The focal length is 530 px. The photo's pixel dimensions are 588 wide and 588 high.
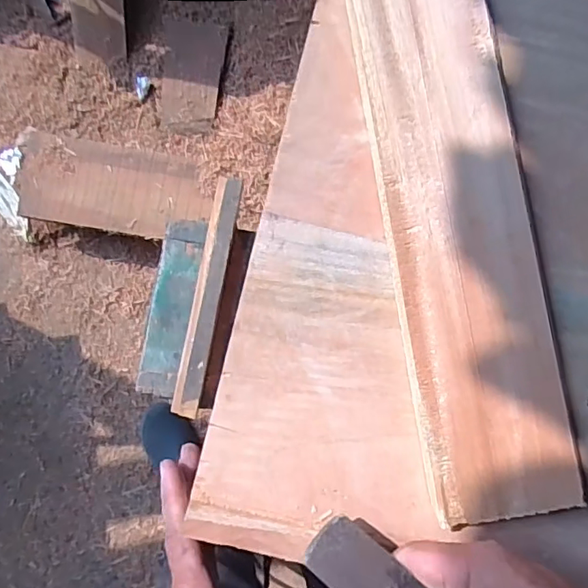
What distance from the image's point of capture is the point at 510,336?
1.026ft

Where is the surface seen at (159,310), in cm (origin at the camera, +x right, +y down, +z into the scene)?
(-19.5, 2.3, 77.1)

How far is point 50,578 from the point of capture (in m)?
1.161

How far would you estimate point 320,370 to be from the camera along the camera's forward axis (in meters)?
0.319

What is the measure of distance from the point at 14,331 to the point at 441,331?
3.706ft

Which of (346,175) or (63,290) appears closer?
(346,175)

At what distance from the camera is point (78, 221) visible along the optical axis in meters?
1.083

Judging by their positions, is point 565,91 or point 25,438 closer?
point 565,91

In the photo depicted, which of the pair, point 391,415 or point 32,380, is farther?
point 32,380

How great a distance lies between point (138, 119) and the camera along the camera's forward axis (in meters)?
1.249

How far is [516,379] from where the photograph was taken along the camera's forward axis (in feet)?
1.016

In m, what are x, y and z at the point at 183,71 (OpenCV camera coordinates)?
(-0.257, -0.520, 1.234)

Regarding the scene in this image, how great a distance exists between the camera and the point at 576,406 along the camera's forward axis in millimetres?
322

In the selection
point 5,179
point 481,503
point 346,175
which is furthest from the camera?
point 5,179

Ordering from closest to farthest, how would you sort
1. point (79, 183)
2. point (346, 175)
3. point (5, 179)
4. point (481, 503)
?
point (481, 503), point (346, 175), point (79, 183), point (5, 179)

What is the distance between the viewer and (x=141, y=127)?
49.19 inches

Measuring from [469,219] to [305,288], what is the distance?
108 millimetres

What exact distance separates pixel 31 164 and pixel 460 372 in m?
1.058

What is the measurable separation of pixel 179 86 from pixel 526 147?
105.3 cm

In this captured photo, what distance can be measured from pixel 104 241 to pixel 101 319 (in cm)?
18.2

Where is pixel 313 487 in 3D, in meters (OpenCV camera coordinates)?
(0.011, 0.113, 0.310)

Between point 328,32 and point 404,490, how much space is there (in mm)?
291

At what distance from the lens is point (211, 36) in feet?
4.006
